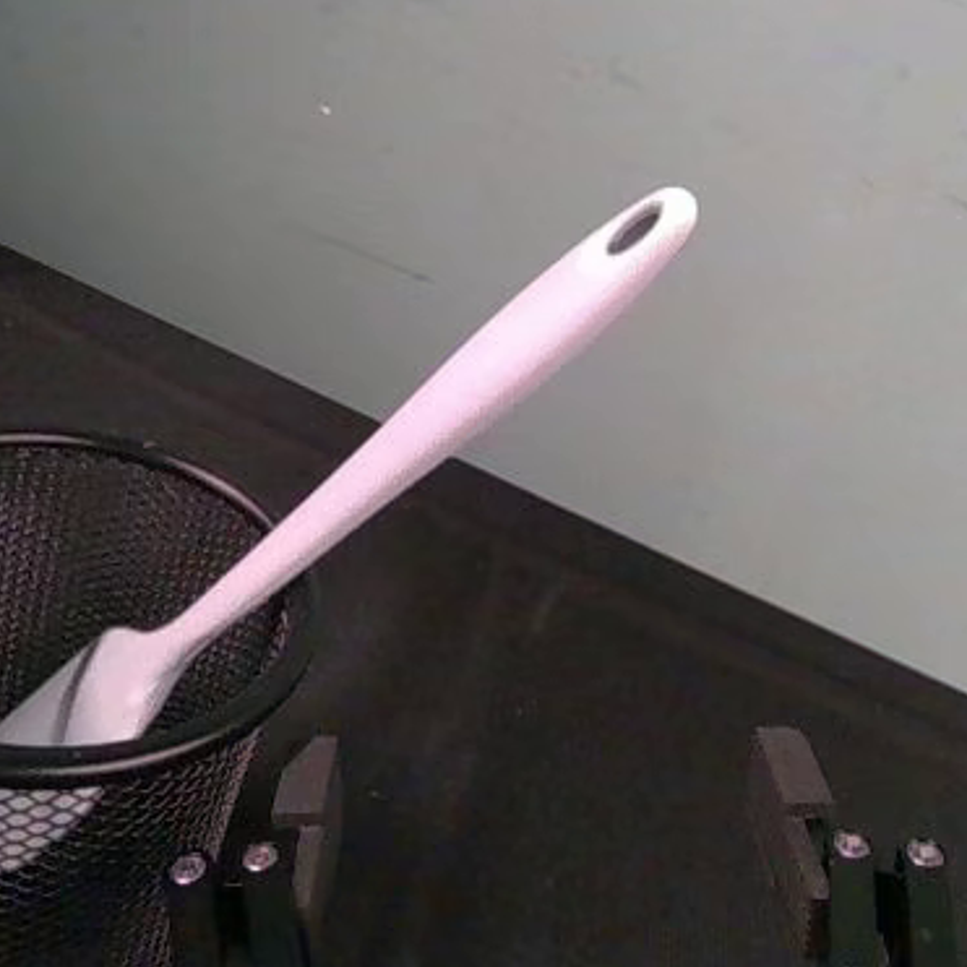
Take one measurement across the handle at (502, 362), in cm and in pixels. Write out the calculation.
Real span ≈ 12.7 cm
Edges: (166, 651), (694, 198)
Span in the image = √((694 - 166)² + (651 - 198)²) = 696 px
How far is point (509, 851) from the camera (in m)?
0.288
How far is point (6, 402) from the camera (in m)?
0.383
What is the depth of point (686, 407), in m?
0.733
